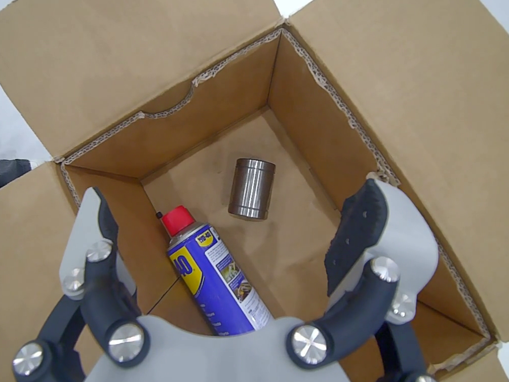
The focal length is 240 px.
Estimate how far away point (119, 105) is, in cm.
20.1
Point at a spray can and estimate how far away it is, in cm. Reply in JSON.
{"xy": [217, 278], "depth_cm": 26.9}
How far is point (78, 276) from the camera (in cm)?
8.4
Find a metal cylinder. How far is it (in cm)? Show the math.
Pixel: (251, 189)
Opposite edges: (246, 220), (256, 159)
Span in pixels = sqrt((256 - 246)**2 + (220 - 159)**2) = 62 px
Actual span ~ 7.4 cm
Distance = focal length * actual span / span in pixels = 240 * 7.4 / 62 = 28.6 cm
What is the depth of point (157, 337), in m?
0.058
